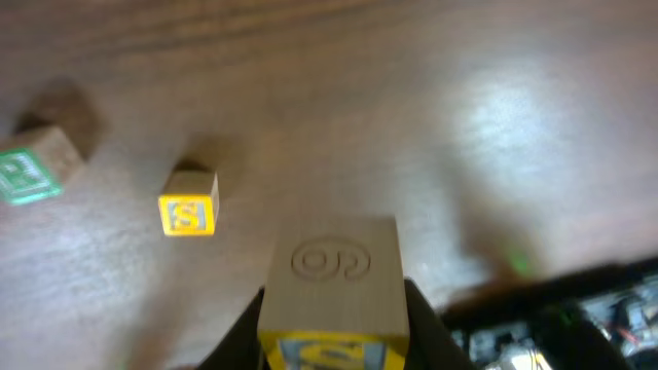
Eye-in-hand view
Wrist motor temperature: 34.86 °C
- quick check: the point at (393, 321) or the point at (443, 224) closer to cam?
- the point at (393, 321)
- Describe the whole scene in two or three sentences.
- A brown wooden surface holds small wooden blocks, one with a yellow face showing an S and another at the left edge with a green face. A larger-looking block sits close to the camera at the bottom, with a curled symbol on its top and dark gripper parts on either side of it. At the lower right there is a dark edge with a blurry jumble of shiny and coloured things beyond it.
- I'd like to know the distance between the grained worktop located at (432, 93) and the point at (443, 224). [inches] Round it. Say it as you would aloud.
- five inches
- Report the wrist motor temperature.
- 34.86 °C
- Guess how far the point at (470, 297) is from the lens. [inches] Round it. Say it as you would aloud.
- fourteen inches
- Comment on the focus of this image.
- The image is soft and blurry overall.
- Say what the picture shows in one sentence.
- The picture shows a wrist camera's view of lettered wooden blocks on a brown wooden surface, with one block close up between dark gripper parts.
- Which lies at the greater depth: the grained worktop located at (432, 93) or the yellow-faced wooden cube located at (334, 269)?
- the grained worktop
